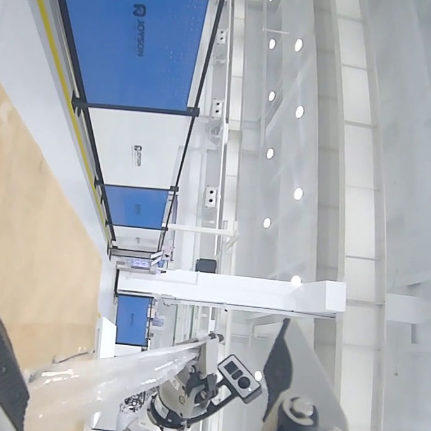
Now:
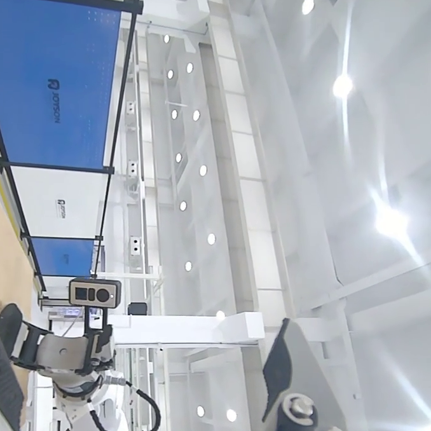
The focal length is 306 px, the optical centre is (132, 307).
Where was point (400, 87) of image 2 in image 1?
out of view
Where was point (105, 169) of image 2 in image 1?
[189, 111]
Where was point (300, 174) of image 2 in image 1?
[420, 123]
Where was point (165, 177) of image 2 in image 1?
[253, 118]
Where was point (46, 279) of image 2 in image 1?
[117, 229]
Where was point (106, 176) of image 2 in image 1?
[189, 119]
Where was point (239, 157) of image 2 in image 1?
[347, 97]
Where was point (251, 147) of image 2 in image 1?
[363, 86]
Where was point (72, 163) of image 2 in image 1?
[150, 101]
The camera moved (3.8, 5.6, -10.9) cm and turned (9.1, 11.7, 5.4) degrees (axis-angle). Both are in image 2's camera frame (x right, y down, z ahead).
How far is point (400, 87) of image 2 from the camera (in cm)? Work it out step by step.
In image 1: out of view, so can't triangulate
Estimated depth ≈ 335.6 cm
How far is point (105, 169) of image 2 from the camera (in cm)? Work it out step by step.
In image 1: (189, 111)
Lens distortion: too large to triangulate
Estimated depth ≈ 324.1 cm
